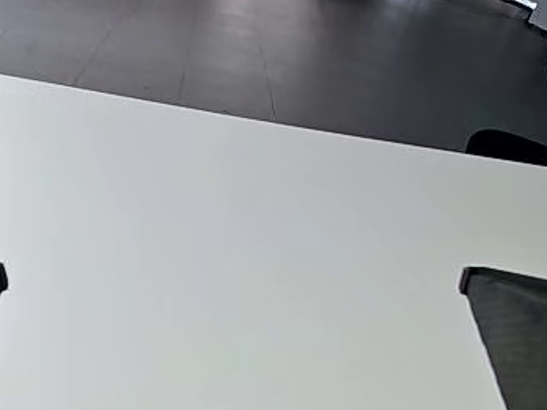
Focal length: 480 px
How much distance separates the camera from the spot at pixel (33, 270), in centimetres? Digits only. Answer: 24.3
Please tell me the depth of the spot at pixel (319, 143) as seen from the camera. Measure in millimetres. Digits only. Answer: 477
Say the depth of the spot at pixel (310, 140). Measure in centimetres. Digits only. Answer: 47.6
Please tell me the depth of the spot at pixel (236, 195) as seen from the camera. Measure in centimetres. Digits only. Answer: 35.7
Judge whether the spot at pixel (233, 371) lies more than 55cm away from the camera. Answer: nope
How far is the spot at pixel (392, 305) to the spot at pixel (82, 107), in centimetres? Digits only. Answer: 30.3
